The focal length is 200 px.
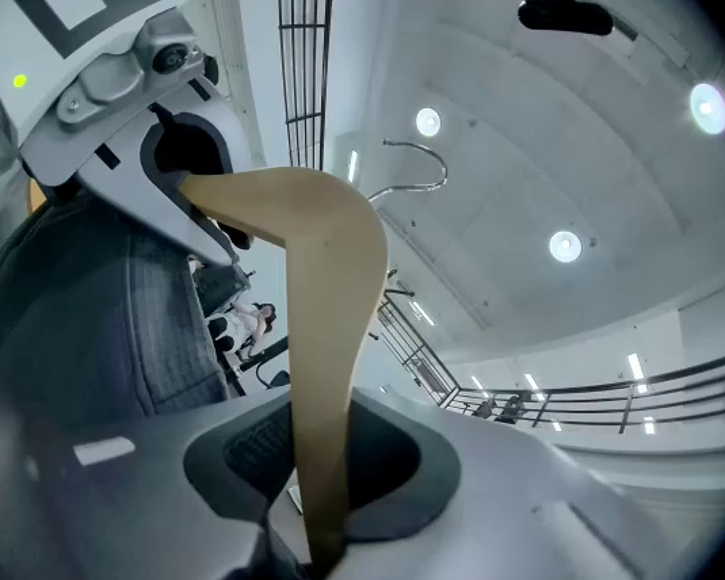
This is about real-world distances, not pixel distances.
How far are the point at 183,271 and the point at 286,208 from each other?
0.076m

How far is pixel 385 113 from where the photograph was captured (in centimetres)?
368.2

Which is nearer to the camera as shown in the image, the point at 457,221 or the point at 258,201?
the point at 258,201

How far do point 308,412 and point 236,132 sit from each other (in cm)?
17.4

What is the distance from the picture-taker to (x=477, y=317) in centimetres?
567.2

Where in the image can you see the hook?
[423, 187]

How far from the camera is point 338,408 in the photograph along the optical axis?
89 millimetres

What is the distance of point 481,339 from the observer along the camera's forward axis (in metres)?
5.620

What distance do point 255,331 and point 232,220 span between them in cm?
288.9

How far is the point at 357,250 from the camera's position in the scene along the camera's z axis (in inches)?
3.95

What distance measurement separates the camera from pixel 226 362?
2395 mm

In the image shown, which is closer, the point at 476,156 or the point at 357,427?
the point at 357,427

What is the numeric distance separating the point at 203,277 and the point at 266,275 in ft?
3.182

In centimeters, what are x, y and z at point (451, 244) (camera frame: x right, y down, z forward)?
(237.9, -118.4, 520.3)

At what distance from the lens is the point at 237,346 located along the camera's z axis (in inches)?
89.22

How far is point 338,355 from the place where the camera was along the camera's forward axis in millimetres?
92

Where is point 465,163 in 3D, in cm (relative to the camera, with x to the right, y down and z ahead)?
(223.0, -262.4, 372.1)

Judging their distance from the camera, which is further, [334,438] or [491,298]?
[491,298]
